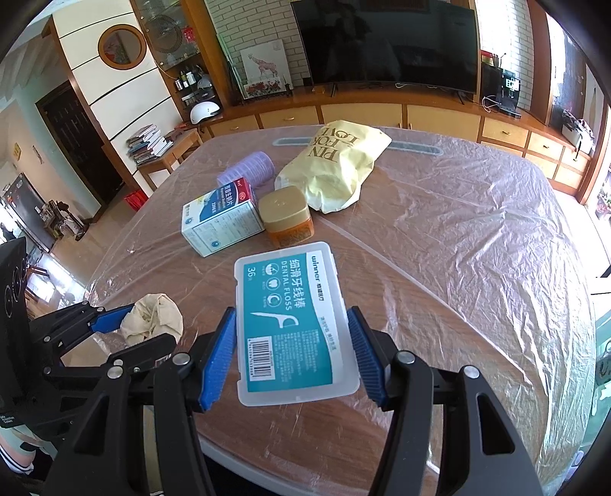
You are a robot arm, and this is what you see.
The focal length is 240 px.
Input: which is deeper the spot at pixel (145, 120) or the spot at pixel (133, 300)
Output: Checking the spot at pixel (145, 120) against the spot at pixel (133, 300), the farther from the camera turns out to be the spot at pixel (145, 120).
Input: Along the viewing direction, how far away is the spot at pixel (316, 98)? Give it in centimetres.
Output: Relative to the camera, the spot at pixel (316, 98) sits at a depth of 133.7 cm.
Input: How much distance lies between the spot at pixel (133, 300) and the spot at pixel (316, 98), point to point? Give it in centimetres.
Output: As the crow flies, the spot at pixel (133, 300) to the spot at pixel (316, 98) is 162.7 cm.
